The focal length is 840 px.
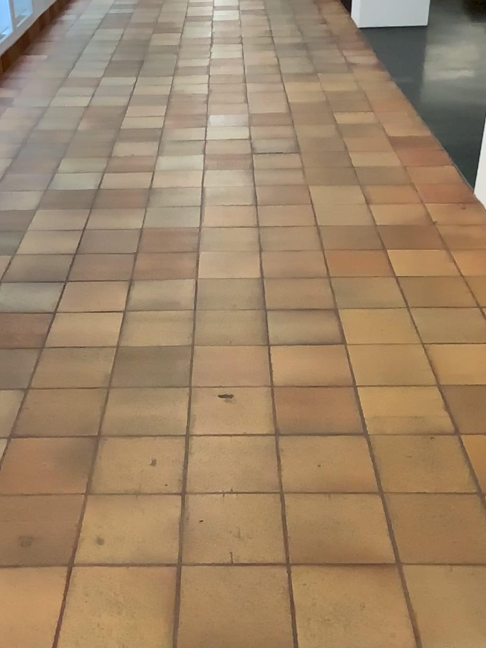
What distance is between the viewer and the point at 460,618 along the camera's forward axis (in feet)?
5.87

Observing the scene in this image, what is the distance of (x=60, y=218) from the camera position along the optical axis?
3.74 m

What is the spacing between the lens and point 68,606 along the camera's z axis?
5.97 ft

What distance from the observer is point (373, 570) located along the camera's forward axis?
6.28 feet

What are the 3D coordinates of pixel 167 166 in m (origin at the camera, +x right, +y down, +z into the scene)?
(-0.38, -0.80, 4.28)

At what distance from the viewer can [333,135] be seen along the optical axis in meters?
4.70

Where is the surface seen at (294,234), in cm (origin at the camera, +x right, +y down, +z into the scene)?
(21, -38, 356)

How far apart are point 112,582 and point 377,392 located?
1033 mm

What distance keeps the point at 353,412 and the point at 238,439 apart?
356mm

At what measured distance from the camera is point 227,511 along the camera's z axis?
82.4 inches

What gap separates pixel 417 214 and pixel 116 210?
52.7 inches

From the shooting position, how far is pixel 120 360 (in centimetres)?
271

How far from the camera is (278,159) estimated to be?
436 cm

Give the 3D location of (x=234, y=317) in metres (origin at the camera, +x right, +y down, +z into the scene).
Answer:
(-0.03, -0.02, 2.95)

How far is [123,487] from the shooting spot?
7.14 ft

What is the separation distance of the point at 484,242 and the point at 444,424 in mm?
1322
